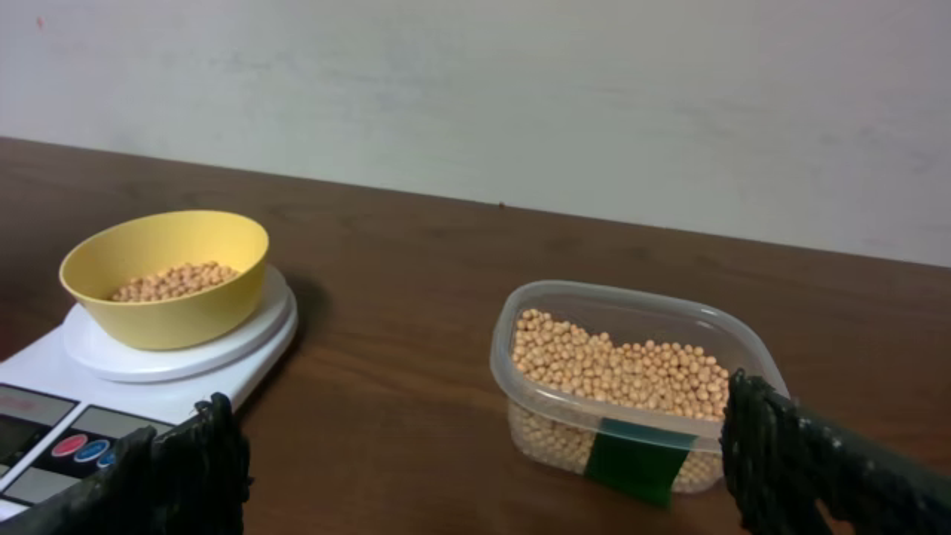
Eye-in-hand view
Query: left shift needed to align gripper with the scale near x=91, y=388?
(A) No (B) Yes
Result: B
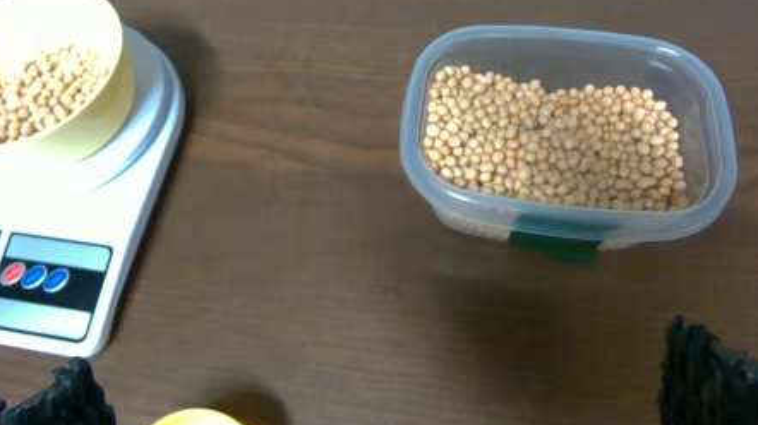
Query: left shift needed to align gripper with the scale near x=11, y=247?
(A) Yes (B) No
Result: A
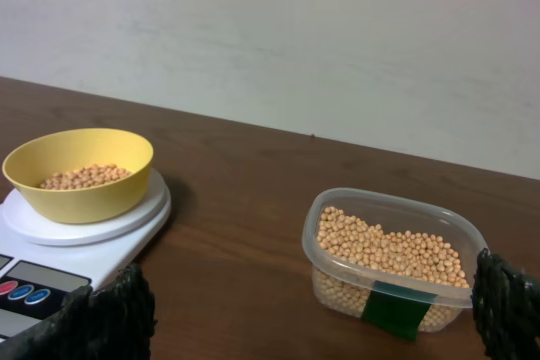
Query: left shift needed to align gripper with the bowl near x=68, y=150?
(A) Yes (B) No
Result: A
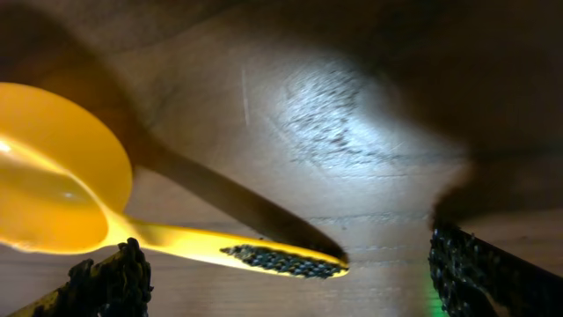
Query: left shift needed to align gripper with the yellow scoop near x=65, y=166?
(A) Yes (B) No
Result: A
